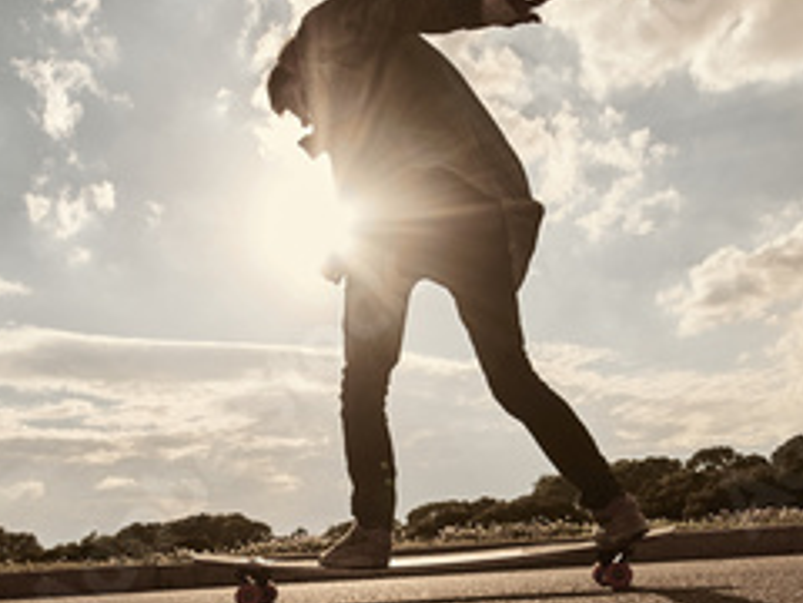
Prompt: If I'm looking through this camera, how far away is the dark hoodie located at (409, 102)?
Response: 113.6 in from the camera.

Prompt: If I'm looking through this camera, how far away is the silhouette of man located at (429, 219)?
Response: 111.3 in from the camera.

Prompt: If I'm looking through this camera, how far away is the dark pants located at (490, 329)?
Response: 109.2 in from the camera.

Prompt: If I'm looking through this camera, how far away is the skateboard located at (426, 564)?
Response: 121.5 in from the camera.

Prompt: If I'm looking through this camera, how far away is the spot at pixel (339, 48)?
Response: 116.0 in from the camera.

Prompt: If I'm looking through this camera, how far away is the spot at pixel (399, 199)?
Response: 113.8 in from the camera.

